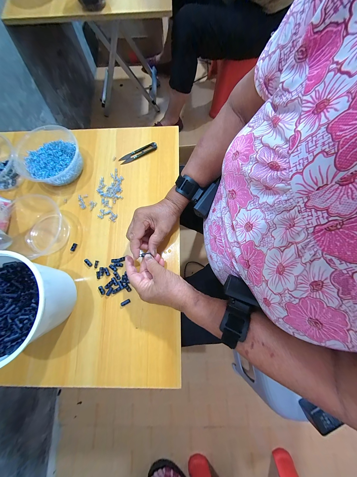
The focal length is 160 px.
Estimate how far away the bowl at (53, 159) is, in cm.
40.2
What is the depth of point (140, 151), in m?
0.413
